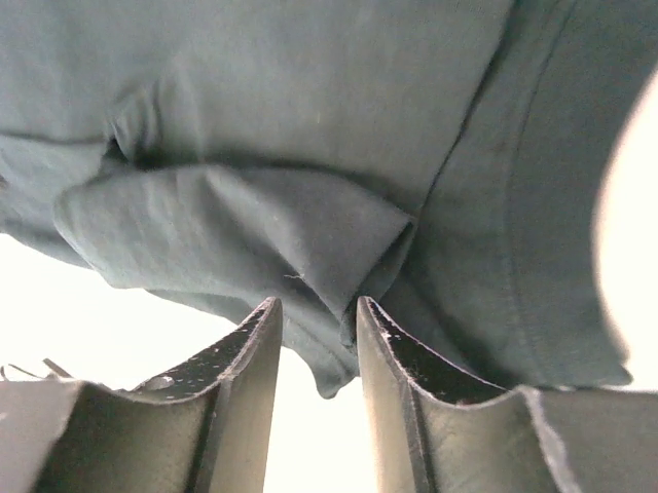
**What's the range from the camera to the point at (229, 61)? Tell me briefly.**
About 18.0 centimetres from the camera.

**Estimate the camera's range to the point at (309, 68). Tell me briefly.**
Roughly 15.8 centimetres.

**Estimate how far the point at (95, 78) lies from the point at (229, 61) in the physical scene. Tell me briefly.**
About 12.0 centimetres.

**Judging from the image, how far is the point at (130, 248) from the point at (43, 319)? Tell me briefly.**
Just about 46.1 centimetres.

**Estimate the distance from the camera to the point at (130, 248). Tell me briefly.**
Approximately 20.9 centimetres.

